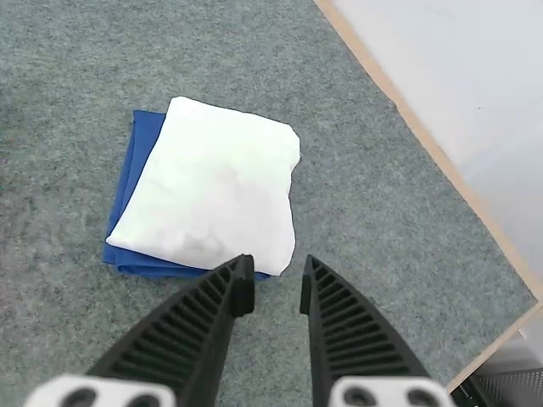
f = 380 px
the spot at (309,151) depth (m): 0.38
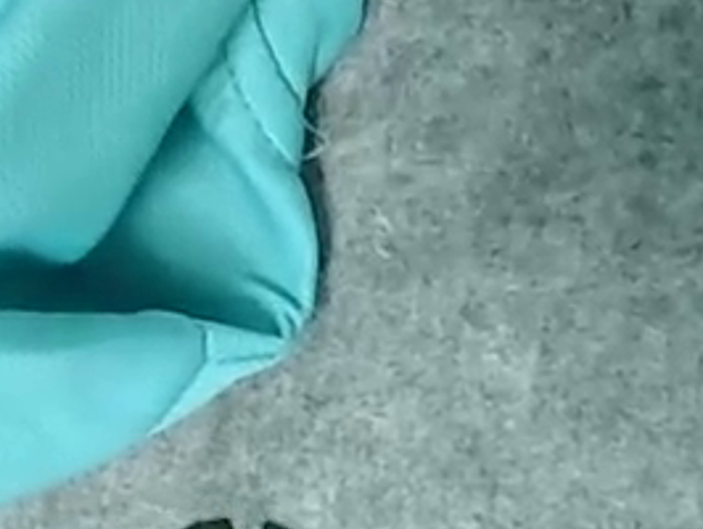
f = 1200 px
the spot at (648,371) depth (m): 0.18
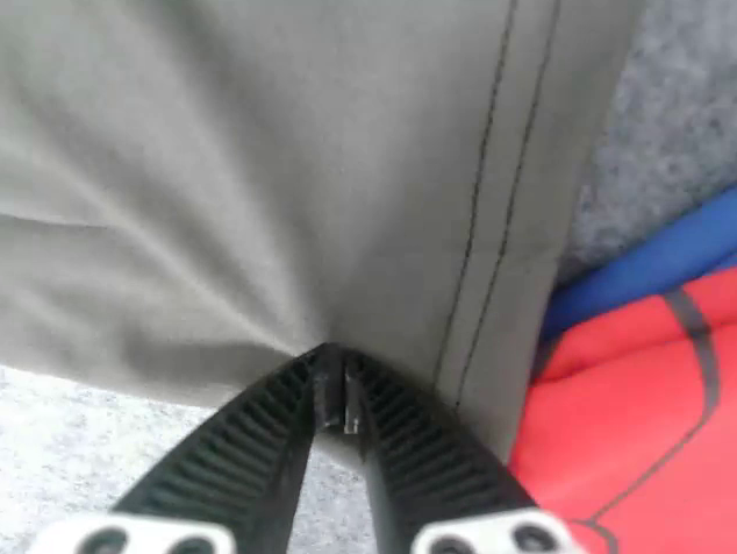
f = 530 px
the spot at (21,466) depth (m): 0.22
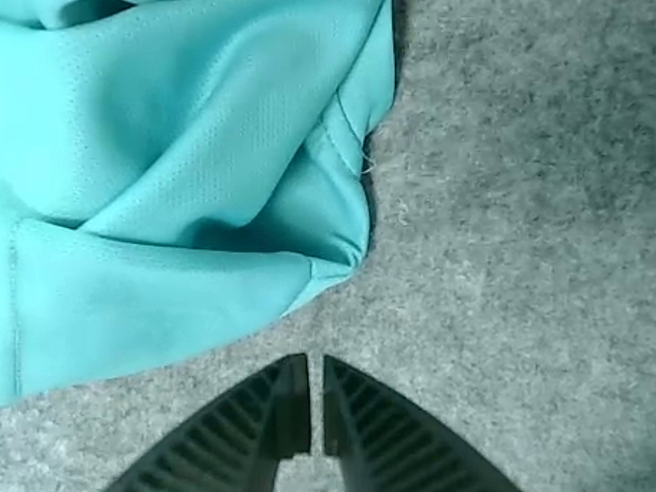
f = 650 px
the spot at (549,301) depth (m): 0.19
